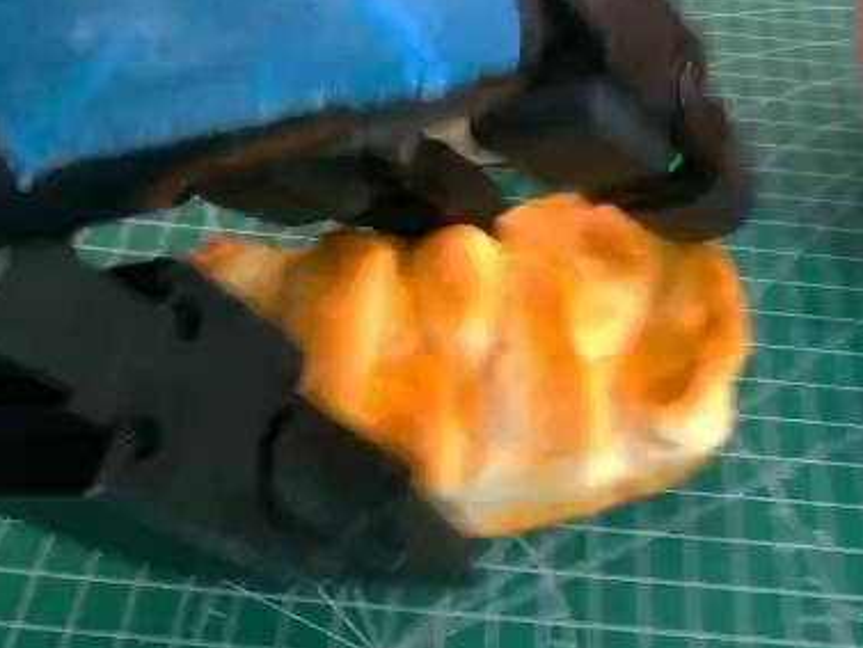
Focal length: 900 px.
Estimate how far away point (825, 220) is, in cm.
23.7
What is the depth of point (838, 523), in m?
0.19
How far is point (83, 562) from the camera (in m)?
0.17
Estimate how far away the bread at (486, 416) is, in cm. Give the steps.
Physical span ~ 5.9 cm
Opposite edges: (462, 228), (501, 533)
Span in the image = sqrt((501 - 462)**2 + (533 - 228)**2) = 307 px
Depth = focal length * physical span / span in the image = 900 * 5.9 / 307 = 17.3 cm
